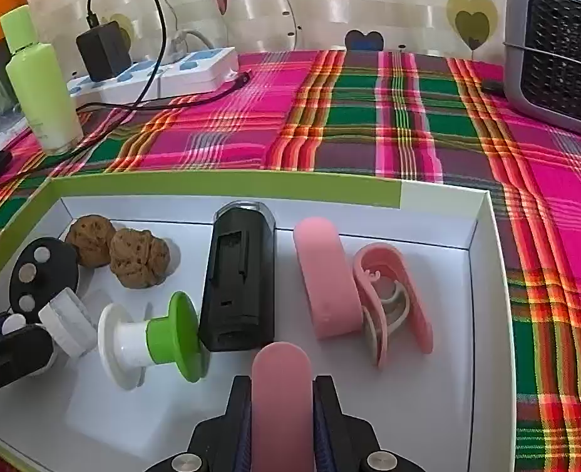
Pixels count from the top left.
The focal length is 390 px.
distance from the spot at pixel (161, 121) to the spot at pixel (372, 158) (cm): 19
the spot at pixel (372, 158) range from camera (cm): 23
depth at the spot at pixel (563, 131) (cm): 26
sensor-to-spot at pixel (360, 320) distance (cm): 13
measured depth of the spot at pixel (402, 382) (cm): 13
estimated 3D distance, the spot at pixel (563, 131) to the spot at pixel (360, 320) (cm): 27
